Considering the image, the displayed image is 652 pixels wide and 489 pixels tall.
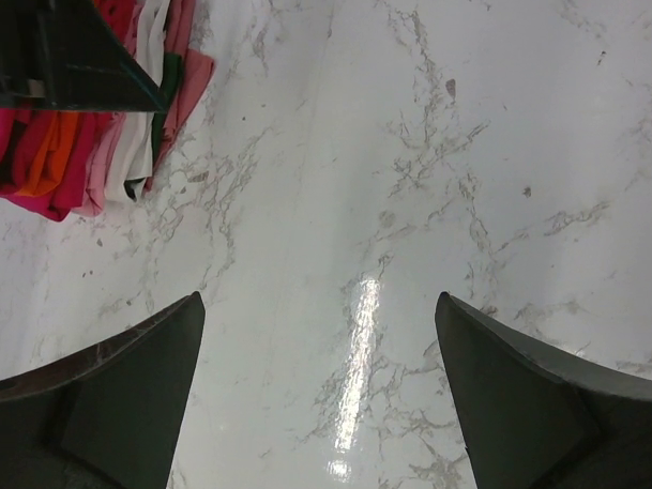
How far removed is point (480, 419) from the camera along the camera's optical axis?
0.110 metres

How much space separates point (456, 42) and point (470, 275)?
6.77 inches

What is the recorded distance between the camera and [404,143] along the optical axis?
0.316m

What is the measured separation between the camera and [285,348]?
1.110 ft

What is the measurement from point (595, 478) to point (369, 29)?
0.348 m

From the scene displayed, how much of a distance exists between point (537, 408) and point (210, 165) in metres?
0.367

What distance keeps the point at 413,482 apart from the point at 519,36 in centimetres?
31.6

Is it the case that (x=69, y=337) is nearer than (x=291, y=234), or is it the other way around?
(x=291, y=234)

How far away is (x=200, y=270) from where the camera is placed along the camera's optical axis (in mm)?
386

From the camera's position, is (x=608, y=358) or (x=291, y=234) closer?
(x=608, y=358)

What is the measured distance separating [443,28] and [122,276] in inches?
14.81

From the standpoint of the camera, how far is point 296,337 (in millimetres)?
336

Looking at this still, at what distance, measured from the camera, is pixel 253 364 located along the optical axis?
0.350m

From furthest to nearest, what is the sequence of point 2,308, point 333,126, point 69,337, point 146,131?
point 2,308 > point 69,337 > point 146,131 > point 333,126

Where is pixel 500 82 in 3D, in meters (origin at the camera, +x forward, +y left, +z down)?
(0.291, -0.122, -0.113)

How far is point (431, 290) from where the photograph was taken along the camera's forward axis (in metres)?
0.294

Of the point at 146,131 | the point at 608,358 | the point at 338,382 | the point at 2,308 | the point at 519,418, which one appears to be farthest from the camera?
the point at 2,308

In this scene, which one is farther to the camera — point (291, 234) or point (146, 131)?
point (146, 131)

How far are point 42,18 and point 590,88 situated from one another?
0.323 meters

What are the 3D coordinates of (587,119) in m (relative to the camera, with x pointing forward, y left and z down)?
(0.265, -0.166, -0.080)

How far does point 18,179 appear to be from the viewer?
338 mm

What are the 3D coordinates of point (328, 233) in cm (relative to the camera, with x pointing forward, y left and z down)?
(33.4, -0.2, -0.8)

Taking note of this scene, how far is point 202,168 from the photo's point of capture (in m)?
0.400
